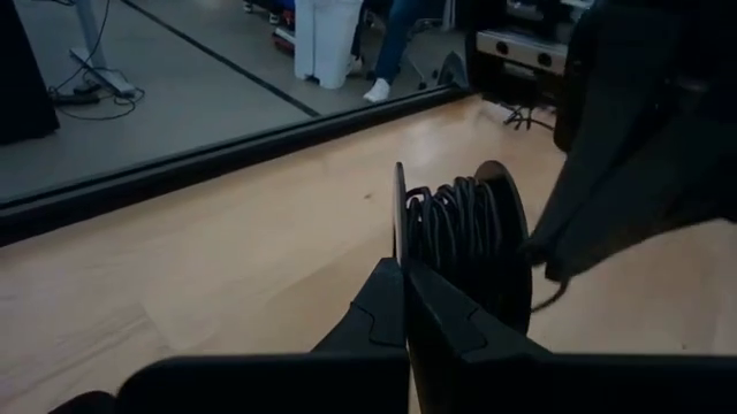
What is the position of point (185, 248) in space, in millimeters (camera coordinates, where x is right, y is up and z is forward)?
(-122, -26, 244)

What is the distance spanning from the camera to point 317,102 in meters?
2.432

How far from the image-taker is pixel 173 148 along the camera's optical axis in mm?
1730

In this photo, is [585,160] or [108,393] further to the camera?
[108,393]

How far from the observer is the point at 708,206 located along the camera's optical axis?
0.391 feet

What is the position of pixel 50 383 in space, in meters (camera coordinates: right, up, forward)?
(-0.145, -0.079, 0.167)

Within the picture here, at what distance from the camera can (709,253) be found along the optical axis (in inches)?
13.49

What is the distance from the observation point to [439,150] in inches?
16.25

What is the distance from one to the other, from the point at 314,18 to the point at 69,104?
1.503 m

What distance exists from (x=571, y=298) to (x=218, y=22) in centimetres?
401.8

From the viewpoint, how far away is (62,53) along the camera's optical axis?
2.290 metres

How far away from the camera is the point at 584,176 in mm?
111

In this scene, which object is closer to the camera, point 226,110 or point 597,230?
point 597,230

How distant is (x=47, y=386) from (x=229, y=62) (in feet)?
9.690

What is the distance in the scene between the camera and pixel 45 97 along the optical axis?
61.36 inches

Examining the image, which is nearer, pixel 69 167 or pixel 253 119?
pixel 69 167

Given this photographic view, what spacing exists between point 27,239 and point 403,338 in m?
0.272
